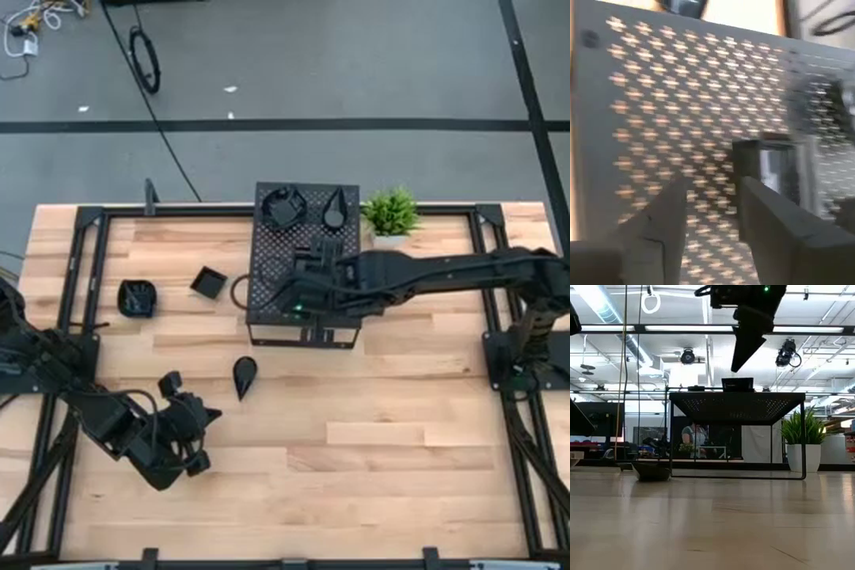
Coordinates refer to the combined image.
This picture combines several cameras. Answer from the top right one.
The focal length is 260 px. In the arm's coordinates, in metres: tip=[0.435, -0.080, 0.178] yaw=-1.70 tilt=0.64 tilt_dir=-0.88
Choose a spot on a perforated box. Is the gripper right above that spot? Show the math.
Perforated box: pixel (677, 103)
Where the gripper would land: (671, 180)
Offset right in the image ≈ 0.004 m
Offset up in the image ≈ 0.048 m
Image right, in the arm's axes = (cos(yaw), sin(yaw)) = (cos(-1.70), sin(-1.70)) = (-0.129, -0.992)
Image up, in the arm's axes = (-sin(yaw), cos(yaw)) = (0.992, -0.129)
Move = offset right × image right + offset up × image up = 0.004 × (-0.129, -0.992) + 0.048 × (0.992, -0.129) = (0.047, -0.010) m
New position = tip + move = (0.435, -0.080) + (0.047, -0.010) = (0.482, -0.090) m
Distance to move = √(0.047² + (-0.010)²) = 0.048 m
Lined up (within 0.02 m)? 0.048 ≥ 0.02, so no
